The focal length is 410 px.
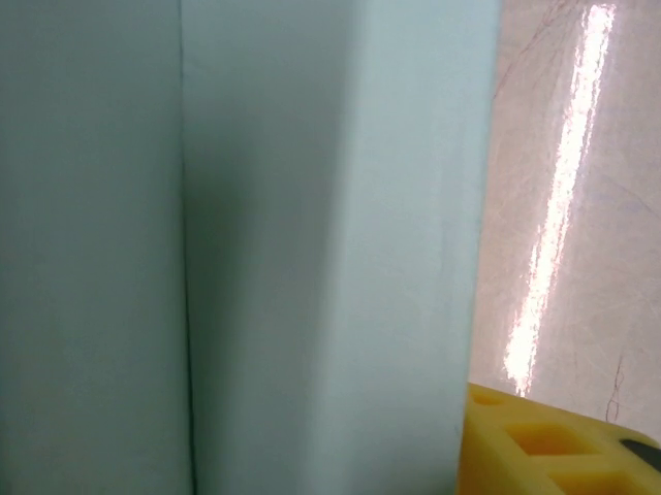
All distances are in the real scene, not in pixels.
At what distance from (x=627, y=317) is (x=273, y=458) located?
0.520ft

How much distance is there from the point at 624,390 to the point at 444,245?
0.16m

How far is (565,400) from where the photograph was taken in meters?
0.16

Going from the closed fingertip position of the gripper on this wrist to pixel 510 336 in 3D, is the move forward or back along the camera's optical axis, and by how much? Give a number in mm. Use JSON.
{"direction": "forward", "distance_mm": 68}

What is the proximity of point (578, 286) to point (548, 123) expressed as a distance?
0.207 ft

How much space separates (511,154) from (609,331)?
8.0 cm

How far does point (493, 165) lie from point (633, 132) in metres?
0.05

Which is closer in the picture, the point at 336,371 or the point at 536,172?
the point at 336,371

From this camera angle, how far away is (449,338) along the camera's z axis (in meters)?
0.06

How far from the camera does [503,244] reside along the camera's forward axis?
0.507 ft

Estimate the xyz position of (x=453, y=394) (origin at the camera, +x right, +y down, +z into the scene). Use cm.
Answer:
(1.9, 2.1, 5.9)

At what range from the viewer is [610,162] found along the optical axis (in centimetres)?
14.7

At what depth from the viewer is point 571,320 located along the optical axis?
158 millimetres

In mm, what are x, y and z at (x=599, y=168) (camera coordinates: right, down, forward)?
(101, -30, 147)

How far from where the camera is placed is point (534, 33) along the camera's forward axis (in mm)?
141

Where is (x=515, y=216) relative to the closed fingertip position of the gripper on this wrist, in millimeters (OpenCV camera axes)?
(71, -48, 60)

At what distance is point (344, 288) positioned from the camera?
0.06 m

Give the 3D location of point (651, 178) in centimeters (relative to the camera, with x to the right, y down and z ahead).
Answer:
(11.9, -2.6, 14.7)

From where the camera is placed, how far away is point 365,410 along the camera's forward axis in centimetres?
5.7

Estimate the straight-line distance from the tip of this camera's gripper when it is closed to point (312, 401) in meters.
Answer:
0.04

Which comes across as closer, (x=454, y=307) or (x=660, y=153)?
(x=454, y=307)

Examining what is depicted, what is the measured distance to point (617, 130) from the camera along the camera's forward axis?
0.14m

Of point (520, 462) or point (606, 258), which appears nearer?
point (520, 462)

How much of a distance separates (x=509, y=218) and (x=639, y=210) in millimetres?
47
